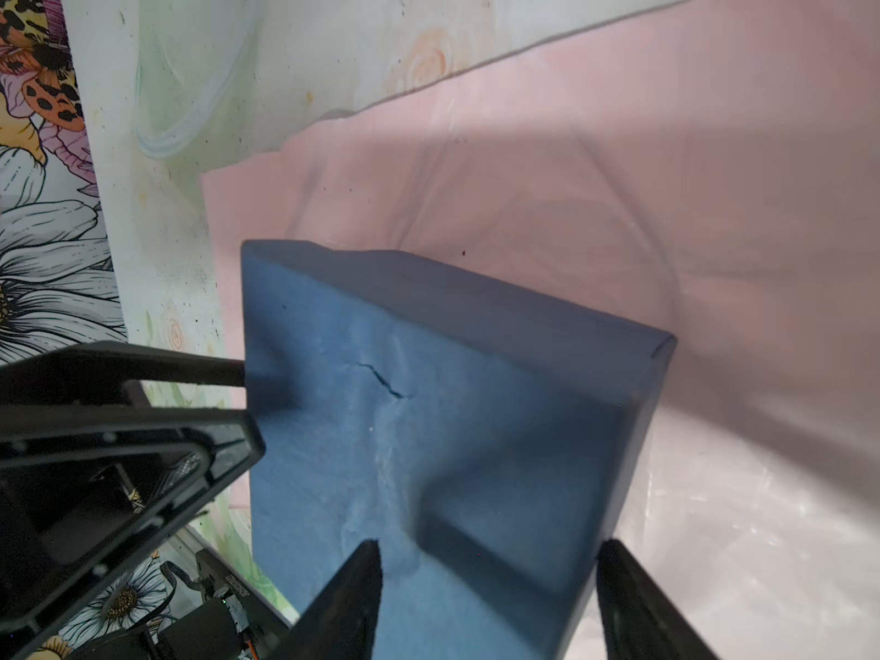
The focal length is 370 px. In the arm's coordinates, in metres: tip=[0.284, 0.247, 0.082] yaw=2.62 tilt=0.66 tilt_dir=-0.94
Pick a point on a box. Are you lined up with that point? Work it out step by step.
Box: at (428, 428)
Where the gripper would land, going straight down: (485, 562)
Offset right in the picture ≈ -0.016 m
Offset up in the picture ≈ 0.031 m
Picture right, in the arm's axes = (cos(yaw), sin(yaw)) = (cos(2.62), sin(2.62)) = (-0.867, 0.498)
Picture up, in the arm's axes = (-sin(yaw), cos(yaw)) = (-0.498, -0.867)
Move = offset right × picture right + offset up × picture up = -0.016 × (-0.867, 0.498) + 0.031 × (-0.498, -0.867) = (-0.002, -0.035) m
Goal = tip + move = (0.284, 0.247) + (-0.002, -0.035) = (0.282, 0.212) m
Distance to move = √((-0.002)² + (-0.035)²) = 0.035 m
Lined up (within 0.02 m)? 0.035 ≥ 0.02, so no
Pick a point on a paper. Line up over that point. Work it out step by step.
Paper: at (771, 229)
Where the gripper would land, going straight down: (485, 562)
Offset right in the picture ≈ 0.051 m
Offset up in the picture ≈ 0.078 m
Picture right, in the arm's axes = (cos(yaw), sin(yaw)) = (cos(2.62), sin(2.62)) = (-0.867, 0.498)
Picture up, in the arm's axes = (-sin(yaw), cos(yaw)) = (-0.498, -0.867)
Move = offset right × picture right + offset up × picture up = 0.051 × (-0.867, 0.498) + 0.078 × (-0.498, -0.867) = (-0.083, -0.042) m
Goal = tip + move = (0.284, 0.247) + (-0.083, -0.042) = (0.201, 0.205) m
Distance to move = √((-0.083)² + (-0.042)²) = 0.093 m
Lined up before moving (within 0.02 m)? 0.093 ≥ 0.02, so no
